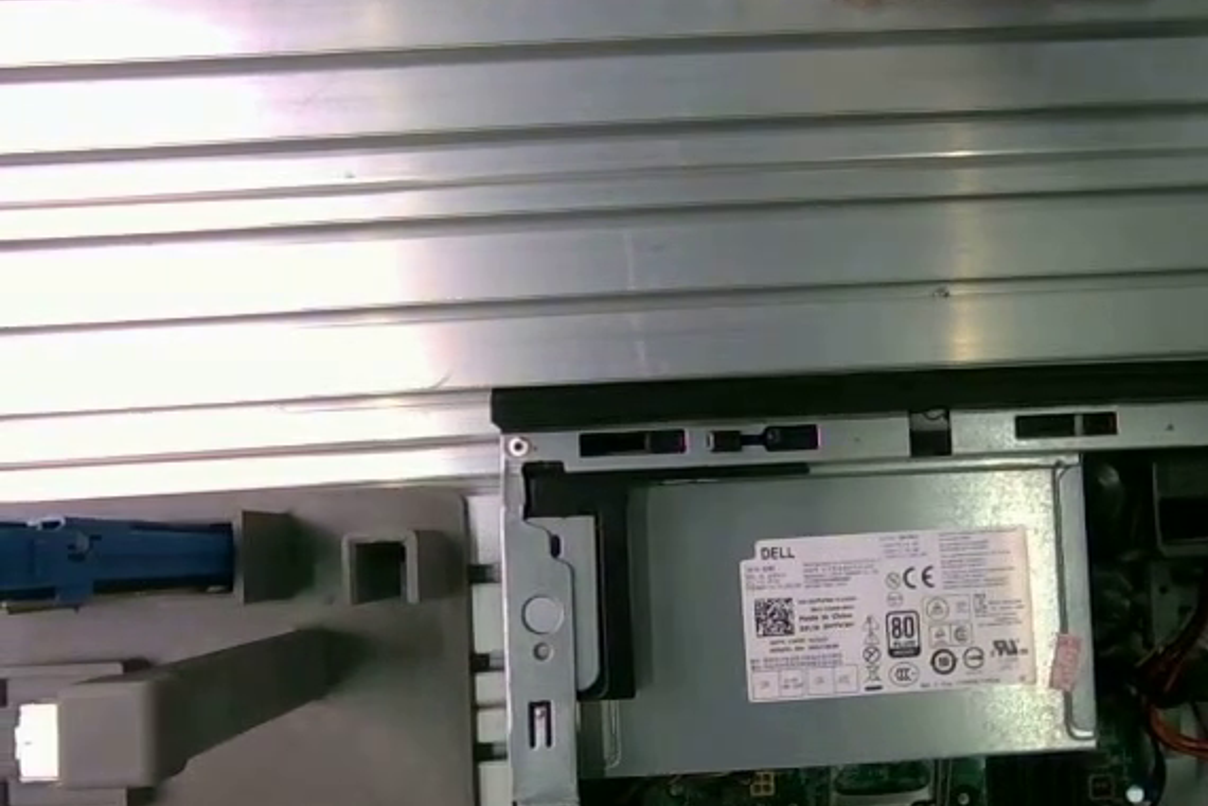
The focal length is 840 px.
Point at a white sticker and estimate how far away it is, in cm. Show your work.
Position in the image: (882, 611)
Endpoints: (745, 622), (1031, 603)
Size in the image = √((1031 - 745)² + (622 - 603)²) = 287 px
True size ≈ 7.6 cm
Depth = focal length × true size / size in the image = 840 × 7.6 / 287 = 22.2 cm
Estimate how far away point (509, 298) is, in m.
0.380
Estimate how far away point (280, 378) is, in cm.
37.6
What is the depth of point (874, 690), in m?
0.220
